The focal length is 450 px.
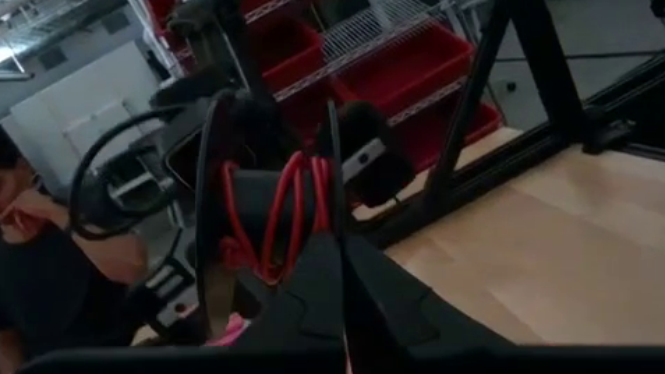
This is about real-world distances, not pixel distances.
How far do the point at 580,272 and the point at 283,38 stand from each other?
176.1cm

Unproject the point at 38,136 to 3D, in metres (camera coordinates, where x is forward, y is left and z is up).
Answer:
(4.254, 2.895, 0.500)

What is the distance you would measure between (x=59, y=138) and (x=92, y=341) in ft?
12.504

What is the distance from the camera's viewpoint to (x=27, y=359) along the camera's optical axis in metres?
1.202

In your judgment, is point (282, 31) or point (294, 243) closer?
point (294, 243)

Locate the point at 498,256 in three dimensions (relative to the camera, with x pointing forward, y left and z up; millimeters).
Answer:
(502, -180, -75)

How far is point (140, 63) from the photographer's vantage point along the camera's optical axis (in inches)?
172.38

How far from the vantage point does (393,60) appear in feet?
6.950

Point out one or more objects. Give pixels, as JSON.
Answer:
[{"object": "cord", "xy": [278, 207]}]

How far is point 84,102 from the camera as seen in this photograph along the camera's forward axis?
4.307 metres

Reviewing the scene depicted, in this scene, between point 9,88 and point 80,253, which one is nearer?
point 80,253

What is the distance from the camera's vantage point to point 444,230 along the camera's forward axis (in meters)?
0.603

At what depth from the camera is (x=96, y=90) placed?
4.319m

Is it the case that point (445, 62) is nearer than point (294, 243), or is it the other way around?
point (294, 243)

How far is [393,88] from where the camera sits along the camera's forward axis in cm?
201.5

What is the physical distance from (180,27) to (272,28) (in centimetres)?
154.5

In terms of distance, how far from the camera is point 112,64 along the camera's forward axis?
14.188ft

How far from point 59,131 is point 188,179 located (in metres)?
4.837
